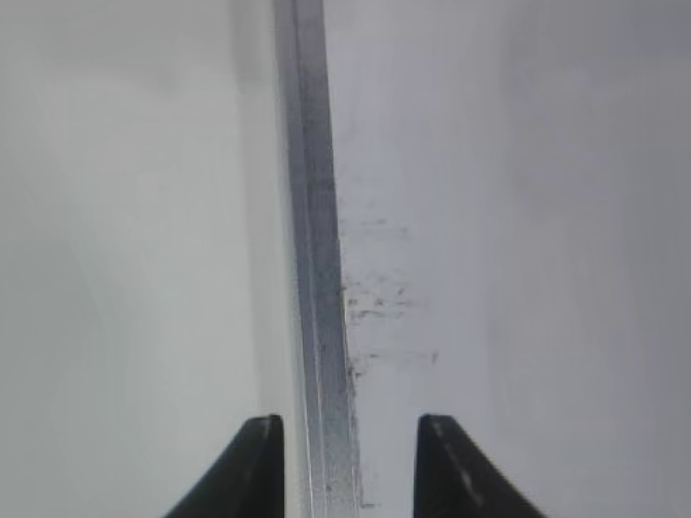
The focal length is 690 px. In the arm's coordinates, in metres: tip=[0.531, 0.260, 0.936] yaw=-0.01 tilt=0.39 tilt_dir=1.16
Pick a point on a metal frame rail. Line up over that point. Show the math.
Metal frame rail: pixel (317, 323)
Where the gripper would land: (288, 373)
Gap right in the image ≈ 0.010 m
Gap up in the image ≈ 0.019 m
Image right, in the arm's axes = (cos(yaw), sin(yaw)) = (cos(-0.01), sin(-0.01)) = (1.000, -0.010)
Image up, in the arm's axes = (-sin(yaw), cos(yaw)) = (0.010, 1.000)
Move = gap right * image right + gap up * image up = 0.010 * (1.000, -0.010) + 0.019 * (0.010, 1.000) = (0.010, 0.019) m
New position = tip + move = (0.531, 0.260) + (0.010, 0.019) = (0.541, 0.279) m
Distance to move = sqrt(0.010^2 + 0.019^2) = 0.021 m
Lined up before moving (within 0.02 m)? 0.021 >= 0.02, so no
